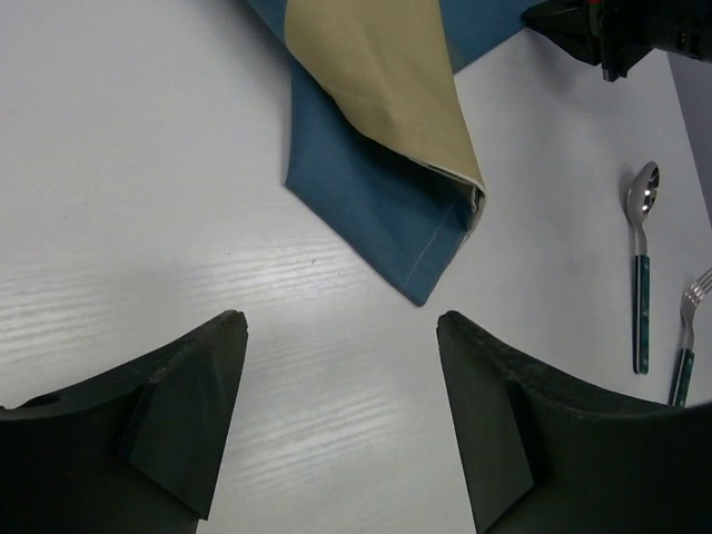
Quick sanity check: is the fork closer than 67 cm to the end effector tips? yes
